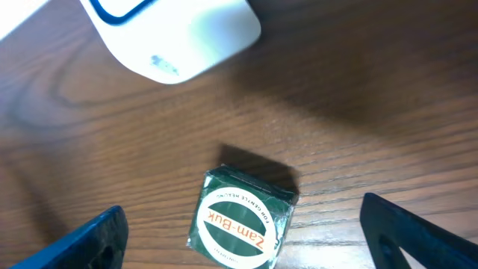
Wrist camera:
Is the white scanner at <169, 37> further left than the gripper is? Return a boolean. true
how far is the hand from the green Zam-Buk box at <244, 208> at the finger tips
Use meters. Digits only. 0.064
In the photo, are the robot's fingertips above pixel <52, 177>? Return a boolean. false
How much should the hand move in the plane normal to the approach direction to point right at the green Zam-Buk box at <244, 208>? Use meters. 0.005 right / 0.039 down
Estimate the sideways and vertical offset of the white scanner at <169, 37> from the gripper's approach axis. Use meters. 0.040 left / 0.063 up
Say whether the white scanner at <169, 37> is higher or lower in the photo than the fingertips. higher
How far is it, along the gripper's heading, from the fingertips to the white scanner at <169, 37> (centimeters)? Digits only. 8.0
